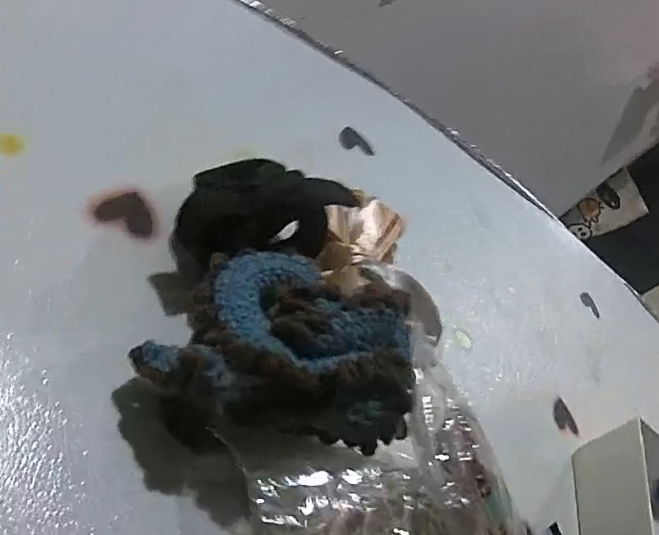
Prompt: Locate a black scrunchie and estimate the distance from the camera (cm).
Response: (246, 213), 24 cm

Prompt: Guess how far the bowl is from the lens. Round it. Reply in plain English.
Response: No bowl in view, so I can't say.

